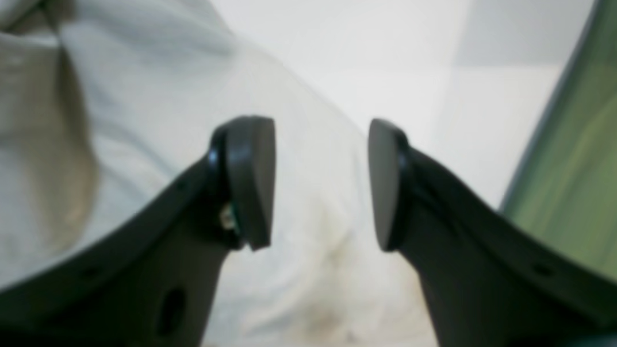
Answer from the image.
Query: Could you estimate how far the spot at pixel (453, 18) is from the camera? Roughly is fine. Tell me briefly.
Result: The z-distance from the camera to the spot at pixel (453, 18) is 23 centimeters.
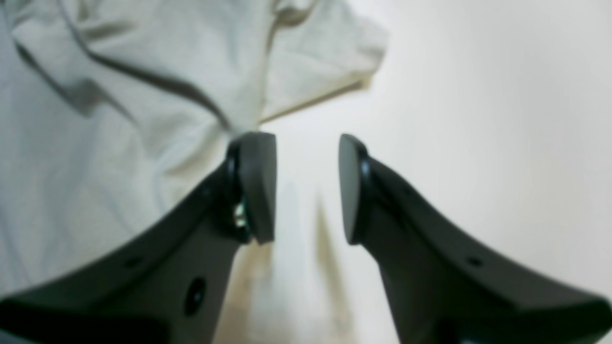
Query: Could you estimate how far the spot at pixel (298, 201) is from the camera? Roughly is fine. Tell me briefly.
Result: The z-distance from the camera to the spot at pixel (298, 201) is 17 centimeters.
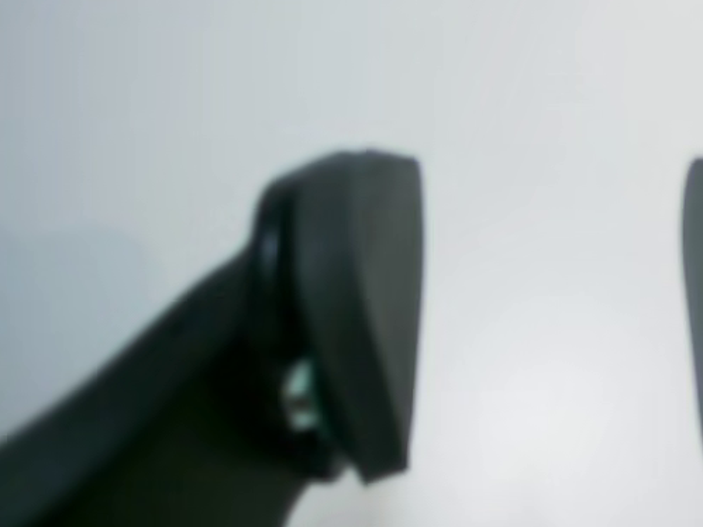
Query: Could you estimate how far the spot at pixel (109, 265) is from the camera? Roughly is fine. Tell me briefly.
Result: The z-distance from the camera to the spot at pixel (109, 265) is 20 centimeters.
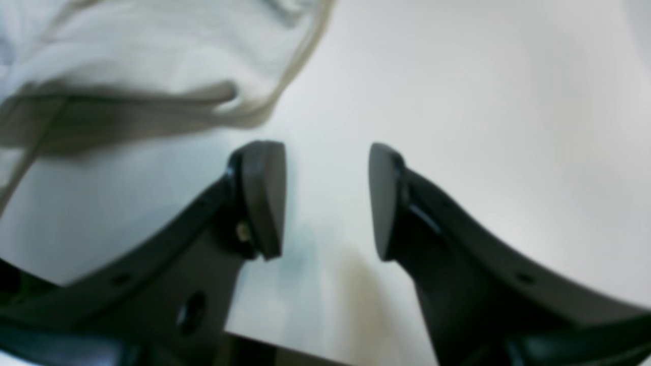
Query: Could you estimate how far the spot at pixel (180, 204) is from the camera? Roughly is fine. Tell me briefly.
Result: The z-distance from the camera to the spot at pixel (180, 204) is 18 centimeters.
